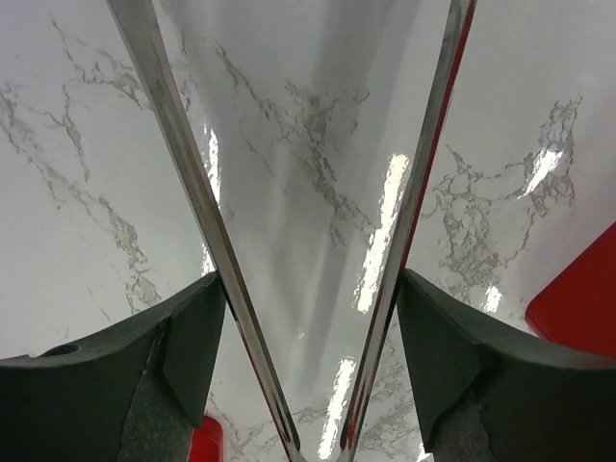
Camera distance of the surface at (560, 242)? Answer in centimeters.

18.2 centimeters

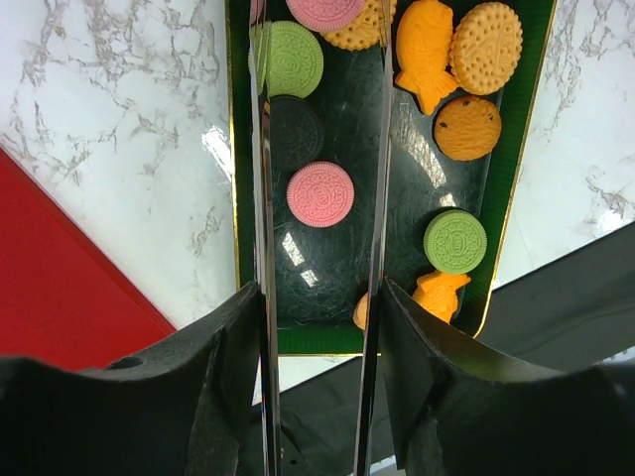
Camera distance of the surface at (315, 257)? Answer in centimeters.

28.4 centimeters

